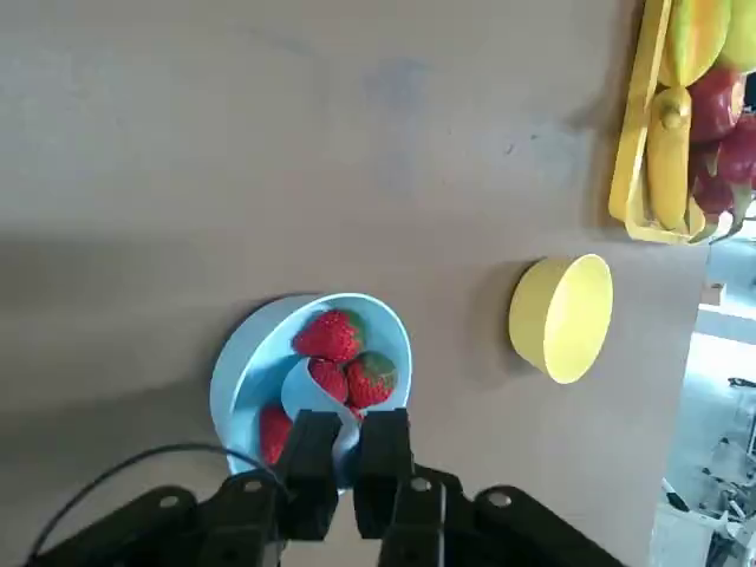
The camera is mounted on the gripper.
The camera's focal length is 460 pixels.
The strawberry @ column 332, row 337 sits 9.9 inches from the camera.
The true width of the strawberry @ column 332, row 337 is 1.3 inches.
